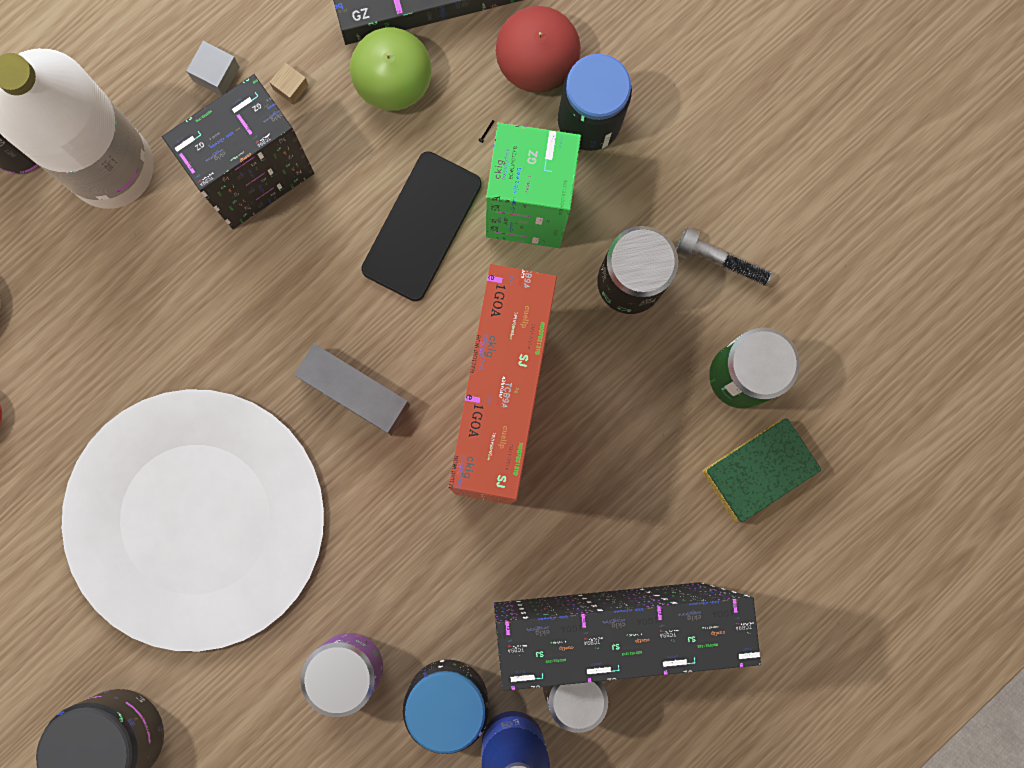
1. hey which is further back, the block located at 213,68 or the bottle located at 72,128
the block
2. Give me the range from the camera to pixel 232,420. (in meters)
1.45 m
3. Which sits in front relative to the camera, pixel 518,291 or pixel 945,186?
pixel 518,291
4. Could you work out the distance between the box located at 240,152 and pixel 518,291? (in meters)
0.31 m
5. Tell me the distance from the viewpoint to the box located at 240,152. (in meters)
1.31 m
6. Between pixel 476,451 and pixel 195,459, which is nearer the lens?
pixel 476,451
